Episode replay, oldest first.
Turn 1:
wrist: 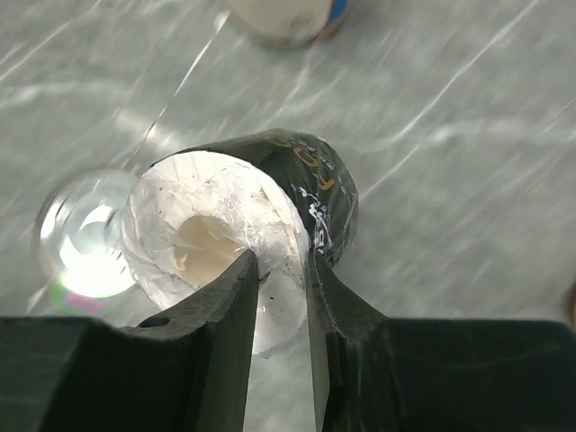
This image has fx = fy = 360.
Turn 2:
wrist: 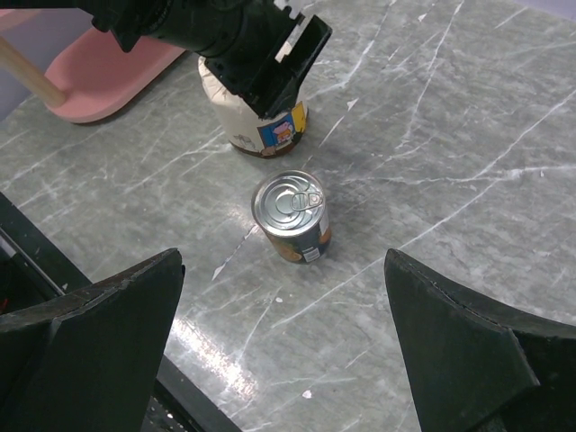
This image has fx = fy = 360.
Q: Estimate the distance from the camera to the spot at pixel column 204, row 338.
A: 42.0cm
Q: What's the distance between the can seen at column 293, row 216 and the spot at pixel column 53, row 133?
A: 48.4cm
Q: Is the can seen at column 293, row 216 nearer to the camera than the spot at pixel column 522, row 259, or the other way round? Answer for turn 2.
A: The can seen at column 293, row 216
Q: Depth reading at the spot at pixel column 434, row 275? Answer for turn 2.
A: 11.0cm
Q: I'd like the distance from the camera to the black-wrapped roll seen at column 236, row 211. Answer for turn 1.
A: 15.1cm
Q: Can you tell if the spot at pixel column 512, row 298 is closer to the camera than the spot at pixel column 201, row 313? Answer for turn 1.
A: Nope
